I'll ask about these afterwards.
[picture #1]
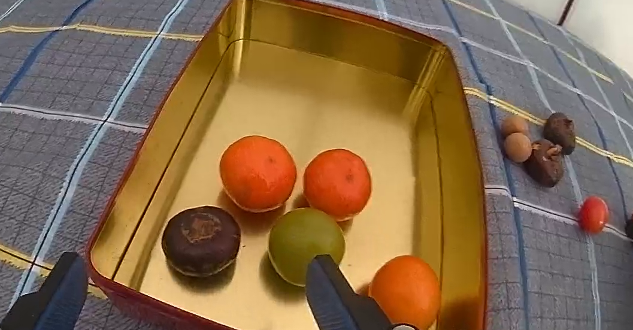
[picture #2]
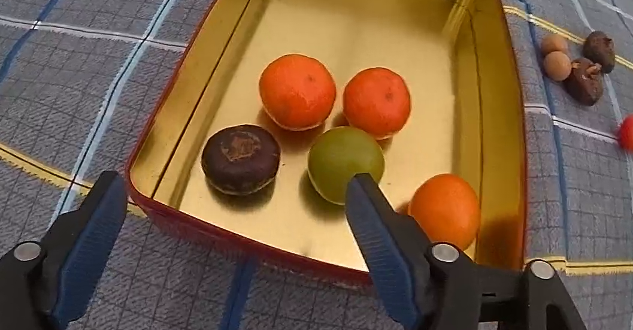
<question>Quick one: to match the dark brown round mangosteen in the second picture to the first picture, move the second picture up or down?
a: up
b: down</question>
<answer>b: down</answer>
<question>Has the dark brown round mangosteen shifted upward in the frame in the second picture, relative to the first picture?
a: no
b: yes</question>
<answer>b: yes</answer>
